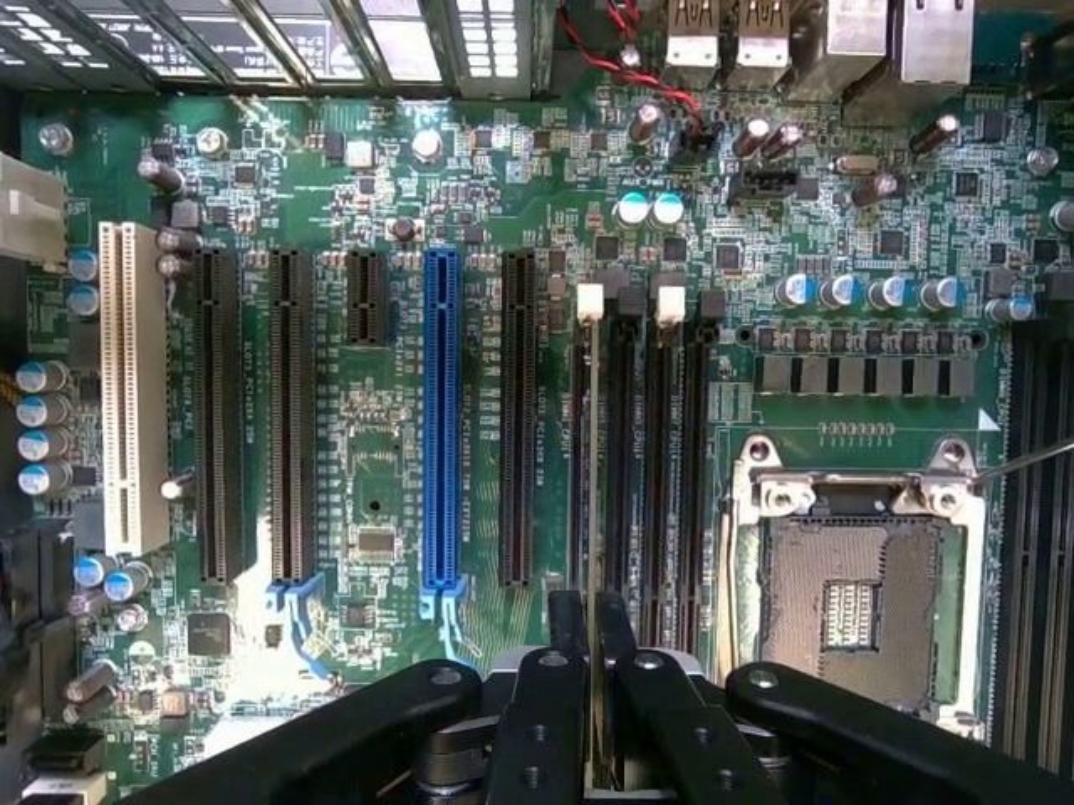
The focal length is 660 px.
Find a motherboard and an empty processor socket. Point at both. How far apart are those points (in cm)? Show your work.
Motherboard: at (388, 488), depth ≈ 18.5 cm
Empty processor socket: at (858, 586), depth ≈ 18.6 cm
Difference across the image ≈ 13.6 cm
Depth difference = 18.6 − 18.5 = 0.1 cm
Total distance = √(difference across the image² + depth difference²) = √(13.6² + 0.1²) = 13.6 cm
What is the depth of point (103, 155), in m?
0.178
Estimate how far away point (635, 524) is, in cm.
18.4
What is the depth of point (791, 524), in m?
0.184
